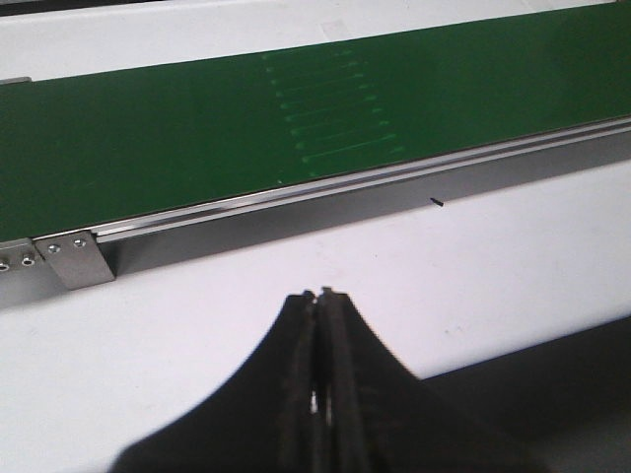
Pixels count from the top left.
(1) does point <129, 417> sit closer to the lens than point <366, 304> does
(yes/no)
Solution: yes
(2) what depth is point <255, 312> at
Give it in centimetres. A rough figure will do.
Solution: roughly 37 cm
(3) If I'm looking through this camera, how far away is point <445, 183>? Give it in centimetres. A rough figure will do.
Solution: roughly 45 cm
